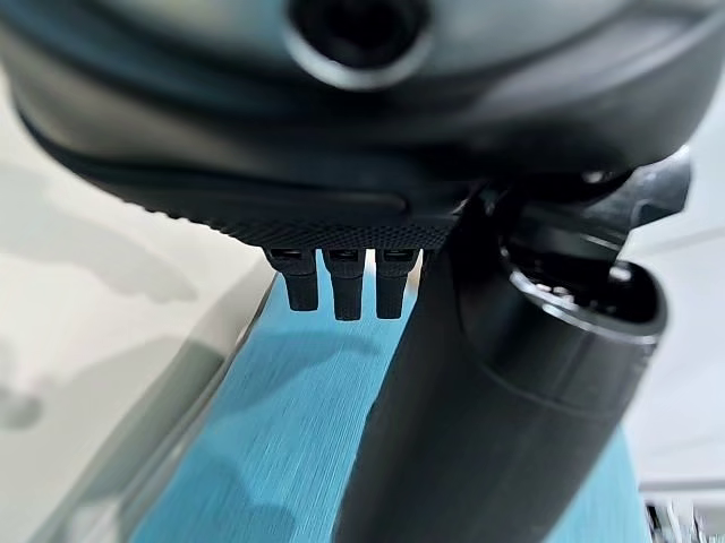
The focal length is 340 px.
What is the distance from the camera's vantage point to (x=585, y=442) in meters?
0.070

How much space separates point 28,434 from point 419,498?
0.733ft

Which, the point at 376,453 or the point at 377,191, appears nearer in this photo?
the point at 377,191

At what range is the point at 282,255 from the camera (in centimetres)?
11.8

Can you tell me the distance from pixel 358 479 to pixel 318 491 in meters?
0.104

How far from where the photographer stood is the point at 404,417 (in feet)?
0.290

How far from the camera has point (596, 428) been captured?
68 mm

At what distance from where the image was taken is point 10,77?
0.159ft

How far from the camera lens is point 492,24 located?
4.3 centimetres

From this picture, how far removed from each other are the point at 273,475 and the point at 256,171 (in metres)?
0.195

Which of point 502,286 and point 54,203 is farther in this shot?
point 54,203

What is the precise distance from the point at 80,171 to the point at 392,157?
0.056 m

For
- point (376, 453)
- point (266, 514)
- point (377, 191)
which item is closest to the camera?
point (377, 191)

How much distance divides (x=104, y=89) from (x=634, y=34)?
0.233ft

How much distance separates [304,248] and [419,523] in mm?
80

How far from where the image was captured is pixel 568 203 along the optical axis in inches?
2.64

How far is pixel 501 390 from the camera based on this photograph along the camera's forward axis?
0.069 meters

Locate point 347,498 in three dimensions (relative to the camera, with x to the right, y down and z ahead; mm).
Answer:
(-11, 73, 117)

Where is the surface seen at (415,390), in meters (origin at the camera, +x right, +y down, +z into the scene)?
(0.009, 0.026, 0.085)

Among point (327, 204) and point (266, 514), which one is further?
point (266, 514)

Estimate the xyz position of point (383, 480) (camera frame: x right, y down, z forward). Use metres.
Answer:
(0.001, 0.055, 0.097)

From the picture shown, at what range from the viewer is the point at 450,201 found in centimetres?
6.9

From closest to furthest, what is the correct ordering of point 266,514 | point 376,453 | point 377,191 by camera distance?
1. point 377,191
2. point 376,453
3. point 266,514
